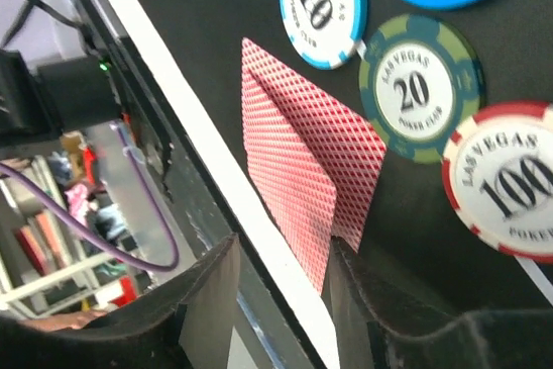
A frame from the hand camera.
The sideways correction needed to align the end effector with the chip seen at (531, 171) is 0.058 m to the right.
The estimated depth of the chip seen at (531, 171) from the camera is 0.089 m.
